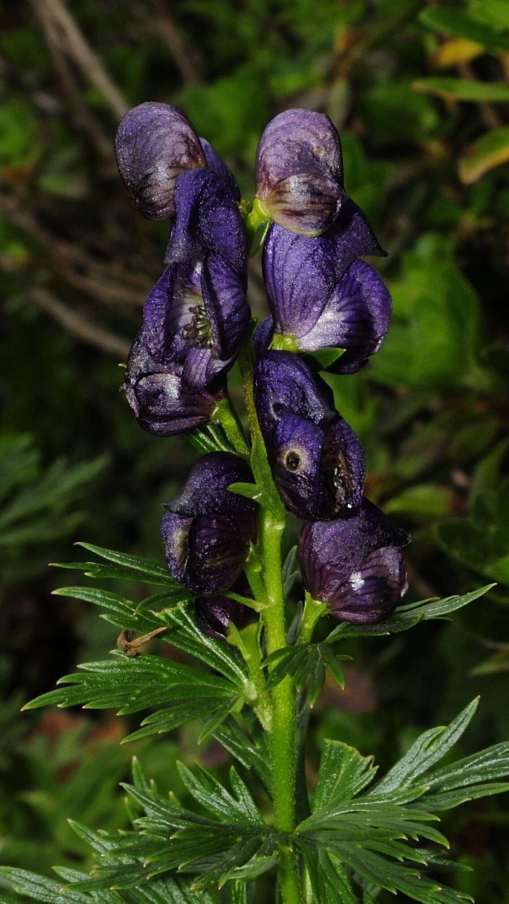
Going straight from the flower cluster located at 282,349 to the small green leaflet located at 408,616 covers 39 mm.
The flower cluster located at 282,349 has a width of 34 mm.
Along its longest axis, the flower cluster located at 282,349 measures 68 mm.
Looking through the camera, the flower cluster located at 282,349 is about 199 mm away.
